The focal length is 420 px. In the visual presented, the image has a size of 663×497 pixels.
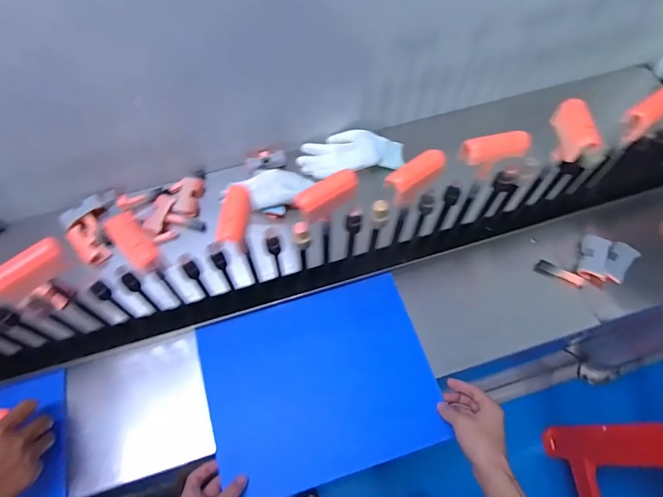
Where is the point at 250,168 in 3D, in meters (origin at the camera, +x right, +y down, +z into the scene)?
(-0.159, -0.156, 0.819)

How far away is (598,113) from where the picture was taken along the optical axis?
1.043m

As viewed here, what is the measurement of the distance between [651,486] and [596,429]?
212 millimetres

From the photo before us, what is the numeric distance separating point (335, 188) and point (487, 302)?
60.3cm

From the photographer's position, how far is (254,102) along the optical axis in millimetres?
830

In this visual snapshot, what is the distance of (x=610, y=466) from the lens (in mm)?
1108

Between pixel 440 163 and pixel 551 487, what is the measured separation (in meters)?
1.291

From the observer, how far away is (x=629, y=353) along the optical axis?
142.1 centimetres

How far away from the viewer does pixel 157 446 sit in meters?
1.393

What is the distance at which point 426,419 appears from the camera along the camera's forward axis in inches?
25.38

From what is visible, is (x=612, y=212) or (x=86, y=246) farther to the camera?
(x=612, y=212)

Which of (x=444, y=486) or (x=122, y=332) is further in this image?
(x=444, y=486)

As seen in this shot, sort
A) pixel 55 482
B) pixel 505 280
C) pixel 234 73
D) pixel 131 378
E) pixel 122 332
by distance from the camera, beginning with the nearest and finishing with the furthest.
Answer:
pixel 55 482, pixel 122 332, pixel 234 73, pixel 505 280, pixel 131 378

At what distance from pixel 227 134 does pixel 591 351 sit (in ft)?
4.480

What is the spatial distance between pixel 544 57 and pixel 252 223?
679mm

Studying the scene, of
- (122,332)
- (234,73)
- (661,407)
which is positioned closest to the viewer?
(122,332)

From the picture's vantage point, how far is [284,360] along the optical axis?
66.8 centimetres

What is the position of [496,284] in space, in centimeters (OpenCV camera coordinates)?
(36.6, 8.1, 95.1)

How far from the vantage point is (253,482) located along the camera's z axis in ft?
1.984

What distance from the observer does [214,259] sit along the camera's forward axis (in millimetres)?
550

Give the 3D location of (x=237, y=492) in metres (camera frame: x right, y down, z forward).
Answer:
(-0.124, 0.320, 0.549)

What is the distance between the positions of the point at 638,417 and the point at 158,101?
1849 mm
